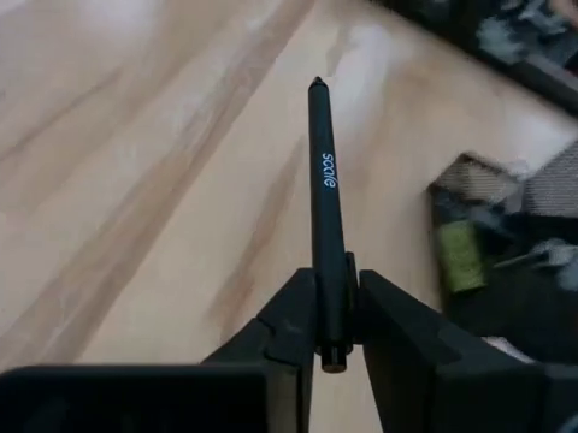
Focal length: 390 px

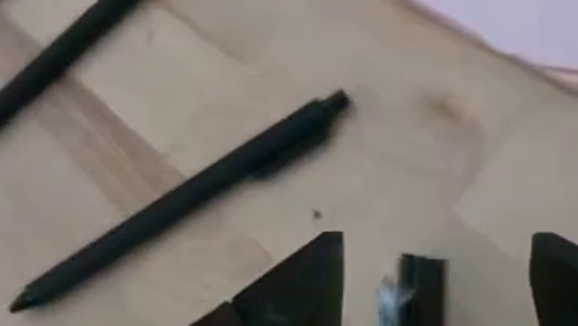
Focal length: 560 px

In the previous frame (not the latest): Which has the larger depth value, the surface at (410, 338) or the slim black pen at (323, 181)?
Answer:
slim black pen at (323, 181)
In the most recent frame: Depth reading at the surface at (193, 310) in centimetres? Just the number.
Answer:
20.0
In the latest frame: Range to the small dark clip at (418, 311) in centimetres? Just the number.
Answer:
16.1
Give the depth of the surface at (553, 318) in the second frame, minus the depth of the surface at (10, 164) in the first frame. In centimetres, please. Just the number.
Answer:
-8.2
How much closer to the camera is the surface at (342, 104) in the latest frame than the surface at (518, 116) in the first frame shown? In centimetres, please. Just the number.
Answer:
24.6
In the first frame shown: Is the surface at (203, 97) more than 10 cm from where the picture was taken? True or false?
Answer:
true
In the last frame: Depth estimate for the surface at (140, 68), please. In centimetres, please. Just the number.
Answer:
23.7
